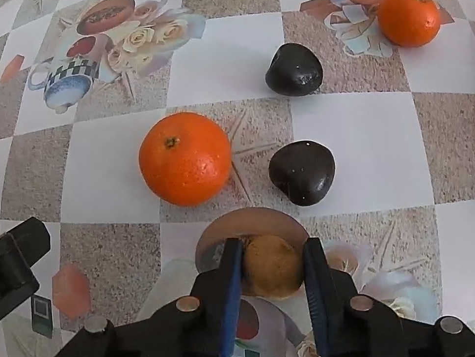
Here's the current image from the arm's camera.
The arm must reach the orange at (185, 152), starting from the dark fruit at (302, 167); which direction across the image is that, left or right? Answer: left
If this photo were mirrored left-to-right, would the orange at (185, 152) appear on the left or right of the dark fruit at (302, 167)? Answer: right
